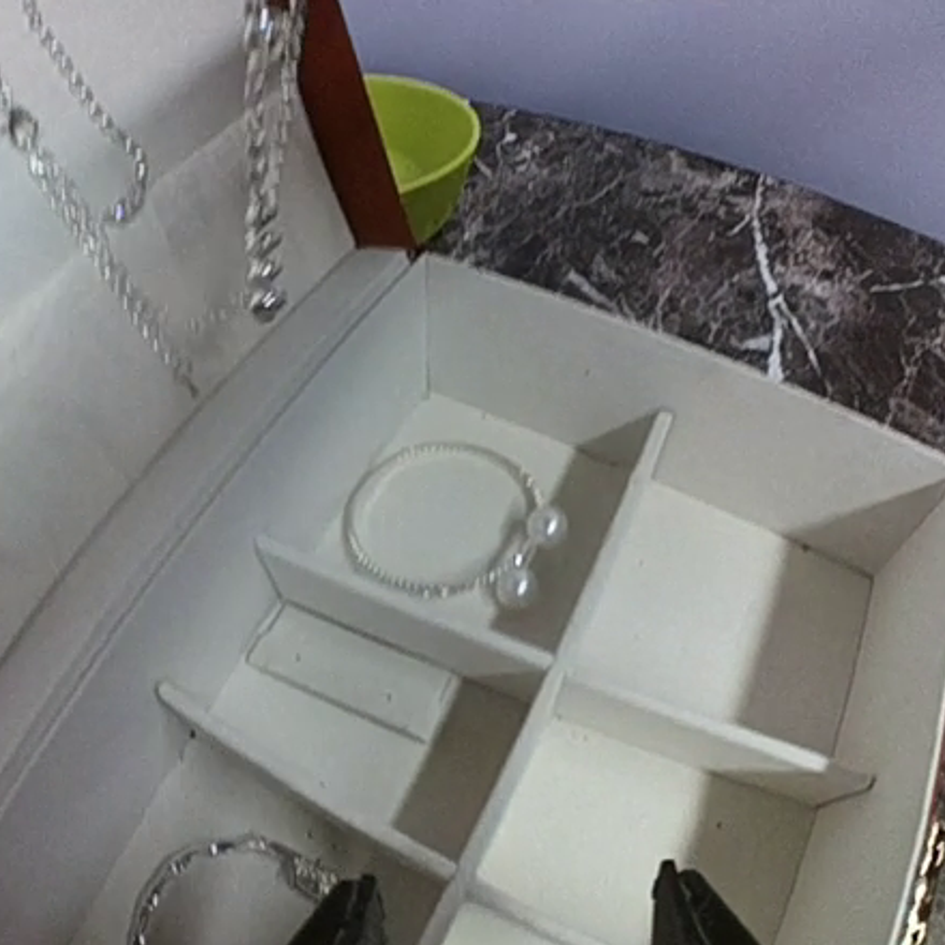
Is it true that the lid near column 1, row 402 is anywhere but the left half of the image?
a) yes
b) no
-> b
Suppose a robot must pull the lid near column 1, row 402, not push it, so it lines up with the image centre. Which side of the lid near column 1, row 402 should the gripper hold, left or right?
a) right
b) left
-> a
